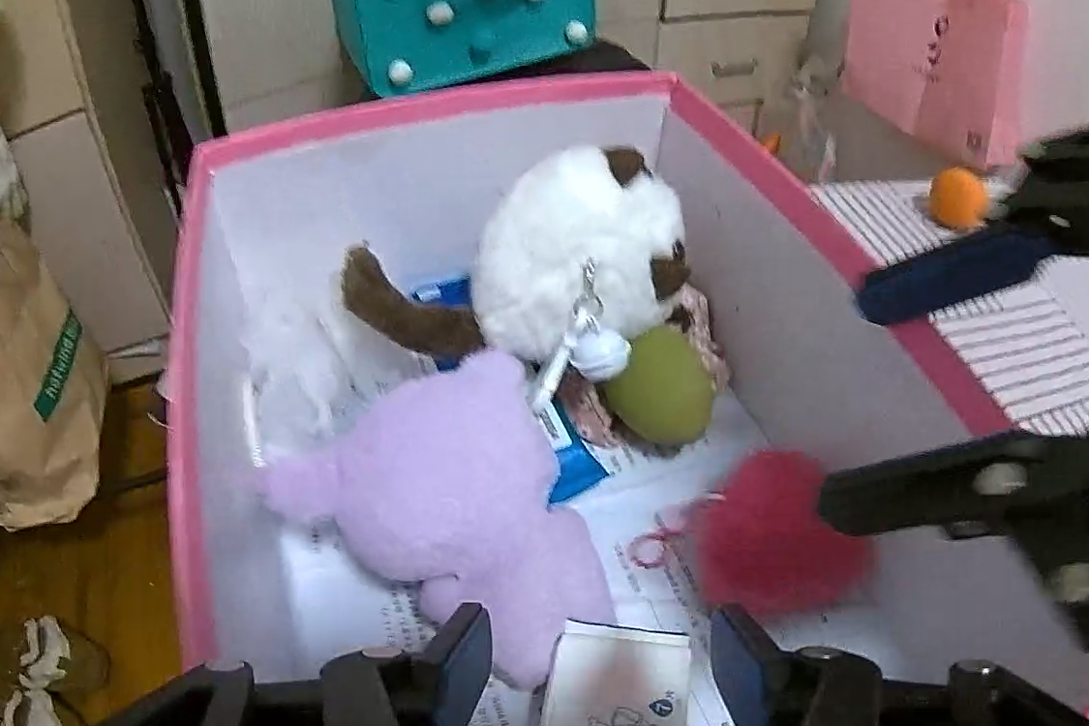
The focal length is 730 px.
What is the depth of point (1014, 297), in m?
0.394
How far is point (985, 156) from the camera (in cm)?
85.8
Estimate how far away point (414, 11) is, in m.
0.664
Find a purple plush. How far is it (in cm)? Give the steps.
Location: (433, 489)
Endpoints: (375, 404), (546, 674)
Apparent size = sqrt((546 - 375)**2 + (674 - 404)**2) = 320 px
Real size ~ 10.1 cm
Depth = focal length * real size / apparent size = 730 * 10.1 / 320 = 23.0 cm
